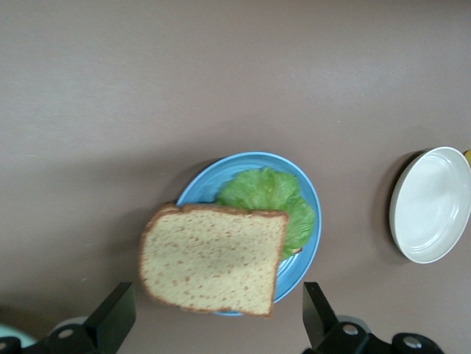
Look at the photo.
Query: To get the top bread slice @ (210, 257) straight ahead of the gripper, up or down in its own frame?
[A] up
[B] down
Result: [B]
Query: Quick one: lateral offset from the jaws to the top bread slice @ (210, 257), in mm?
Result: left by 19 millimetres
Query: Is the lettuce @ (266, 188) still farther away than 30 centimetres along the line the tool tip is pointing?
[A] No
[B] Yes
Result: [A]
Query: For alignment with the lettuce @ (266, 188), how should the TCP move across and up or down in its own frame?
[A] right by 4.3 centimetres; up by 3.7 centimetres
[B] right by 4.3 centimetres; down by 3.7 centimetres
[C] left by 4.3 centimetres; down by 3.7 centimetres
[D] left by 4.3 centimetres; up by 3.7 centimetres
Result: [A]
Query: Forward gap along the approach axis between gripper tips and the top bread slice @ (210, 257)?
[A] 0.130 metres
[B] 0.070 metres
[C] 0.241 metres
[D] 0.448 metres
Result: [A]
